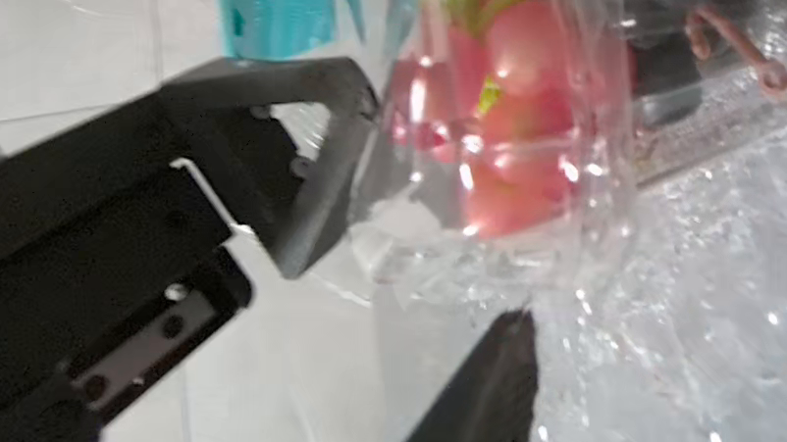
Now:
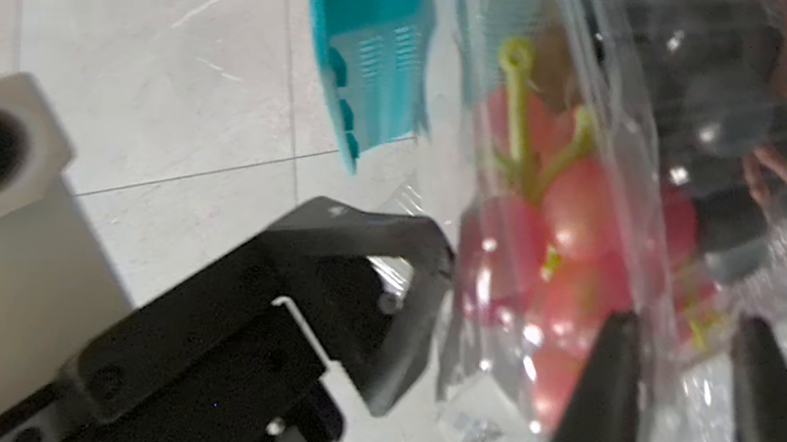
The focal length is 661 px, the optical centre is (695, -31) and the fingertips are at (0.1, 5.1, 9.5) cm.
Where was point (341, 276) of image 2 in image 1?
[253, 139]
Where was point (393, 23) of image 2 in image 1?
out of view
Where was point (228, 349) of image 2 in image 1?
[117, 206]
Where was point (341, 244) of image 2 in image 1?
[247, 92]
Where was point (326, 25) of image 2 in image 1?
out of view
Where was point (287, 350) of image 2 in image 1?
[186, 212]
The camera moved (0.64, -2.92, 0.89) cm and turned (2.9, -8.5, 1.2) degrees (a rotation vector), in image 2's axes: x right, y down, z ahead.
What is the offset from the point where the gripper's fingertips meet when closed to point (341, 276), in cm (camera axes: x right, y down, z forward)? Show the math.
Same point in image 1: (253, 139)
Lens distortion: small
With the camera's turn undone = (253, 139) rotated by (-2.9, 8.5, -1.2) degrees = (382, 167)
Disparity in y = 167 - 276 = -109 px
Pixels from centre = 167 - (-31) = 198 px
Depth = (focal length * move down - pixels from centre * move ahead) / disparity = (661 * (-2.92) - 198 * 0.89) / (-109) = (-1930.12 - 176.22) / (-109) = -2106.34 / (-109) = 19.3 cm
Right of the camera: about -10.3 cm
Down from the camera: about 8.4 cm
From the fingertips = (right, down, depth) - fingertips = (-10.3, 8.4, 19.3) - (0.1, 5.1, 9.5) = (-10.4, 3.3, 9.8) cm
Between the fingers? no
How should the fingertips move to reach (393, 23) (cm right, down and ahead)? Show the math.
Same point in image 1: out of view, so can't triangulate
Depth by eye: about 25.5 cm
Right of the camera: about -11.7 cm
Down from the camera: about 1.9 cm
From the fingertips = (right, down, depth) - fingertips = (-11.7, 1.9, 25.5) - (0.1, 5.1, 9.5) = (-11.8, -3.2, 16.0) cm
Between the fingers? no
